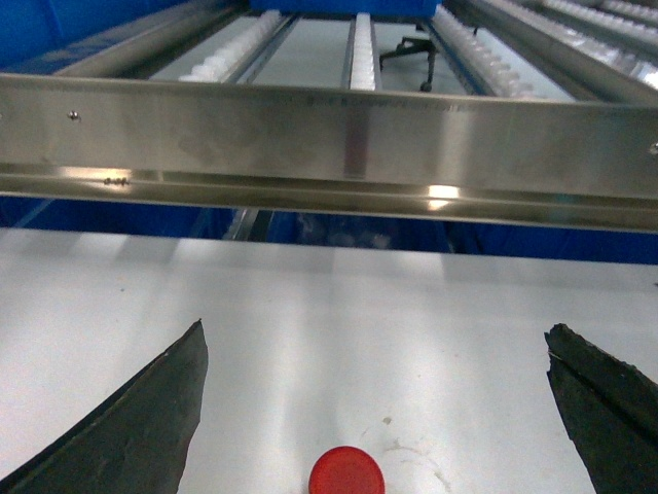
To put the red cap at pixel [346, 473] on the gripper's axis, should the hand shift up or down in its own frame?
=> down
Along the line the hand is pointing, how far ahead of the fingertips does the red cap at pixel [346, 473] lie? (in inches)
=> 1.8
